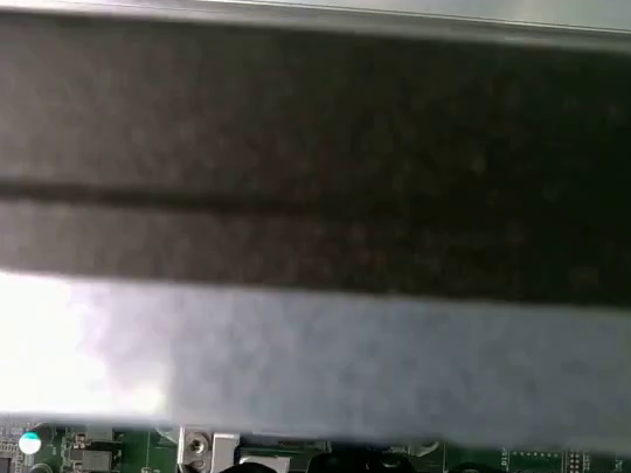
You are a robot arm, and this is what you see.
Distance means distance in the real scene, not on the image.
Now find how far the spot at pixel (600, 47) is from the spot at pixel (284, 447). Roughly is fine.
205mm
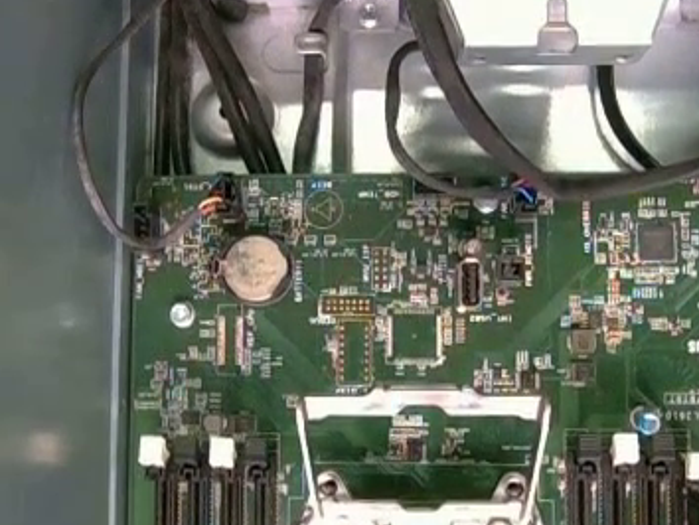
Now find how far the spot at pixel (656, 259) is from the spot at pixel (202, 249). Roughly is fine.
141mm
